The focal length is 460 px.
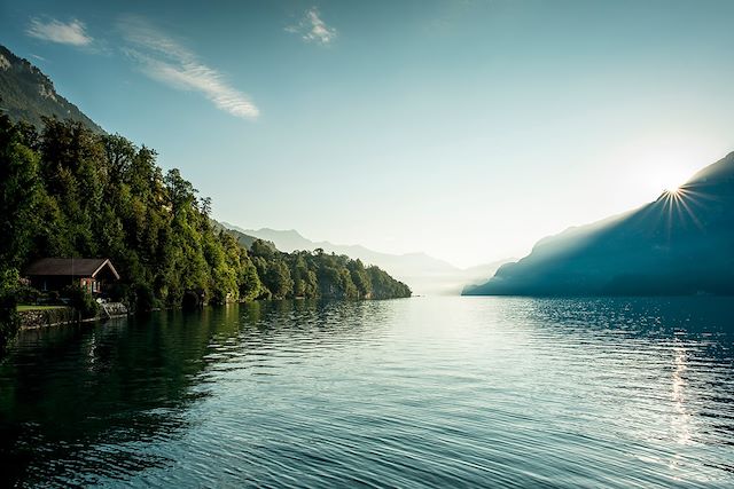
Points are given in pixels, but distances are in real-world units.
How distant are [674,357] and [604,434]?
30286 millimetres

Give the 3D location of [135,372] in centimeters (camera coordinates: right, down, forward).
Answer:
(-1522, 846, 3047)

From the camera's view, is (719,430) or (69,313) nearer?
(719,430)

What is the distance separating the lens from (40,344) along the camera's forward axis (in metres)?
43.3

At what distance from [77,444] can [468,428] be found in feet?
48.1

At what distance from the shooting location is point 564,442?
1766 centimetres

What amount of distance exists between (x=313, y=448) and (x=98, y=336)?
4459 cm

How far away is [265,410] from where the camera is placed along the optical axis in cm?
2175

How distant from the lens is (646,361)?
4069 cm

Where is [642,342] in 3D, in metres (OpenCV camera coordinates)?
(32.66, 11.68, 54.78)

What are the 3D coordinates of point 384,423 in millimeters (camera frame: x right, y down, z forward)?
(759, 7637, 19750)

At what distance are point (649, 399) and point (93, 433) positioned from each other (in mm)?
27672

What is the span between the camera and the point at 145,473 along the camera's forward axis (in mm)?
13922

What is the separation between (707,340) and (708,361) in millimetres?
19152

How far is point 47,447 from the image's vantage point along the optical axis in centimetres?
1599

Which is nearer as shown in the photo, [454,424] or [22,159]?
[454,424]

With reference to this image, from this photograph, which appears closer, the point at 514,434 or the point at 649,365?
the point at 514,434

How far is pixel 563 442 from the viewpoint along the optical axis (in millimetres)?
17641

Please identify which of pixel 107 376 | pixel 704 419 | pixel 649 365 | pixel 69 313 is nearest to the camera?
pixel 704 419

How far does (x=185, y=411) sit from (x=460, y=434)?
12355 mm

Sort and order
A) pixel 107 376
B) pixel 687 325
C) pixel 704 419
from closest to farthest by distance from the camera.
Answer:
pixel 704 419 → pixel 107 376 → pixel 687 325

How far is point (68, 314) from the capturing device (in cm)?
6512

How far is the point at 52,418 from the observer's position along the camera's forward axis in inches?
768
